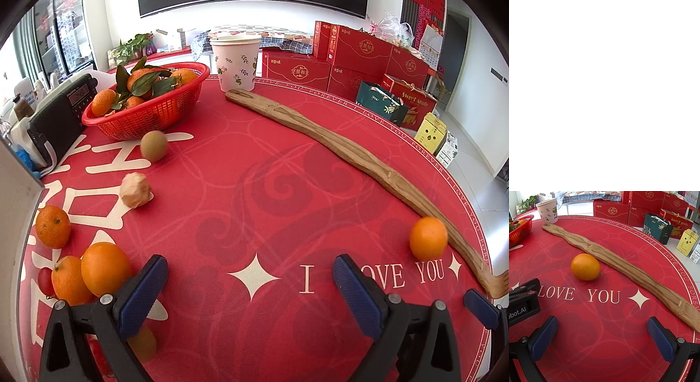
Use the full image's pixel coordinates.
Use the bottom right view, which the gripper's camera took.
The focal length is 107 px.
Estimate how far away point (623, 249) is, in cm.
18.6
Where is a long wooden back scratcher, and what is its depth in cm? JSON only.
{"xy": [618, 266], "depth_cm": 15.0}
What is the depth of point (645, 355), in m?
0.090
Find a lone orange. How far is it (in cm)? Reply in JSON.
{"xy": [585, 266], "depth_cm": 12.1}
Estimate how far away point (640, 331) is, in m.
0.106
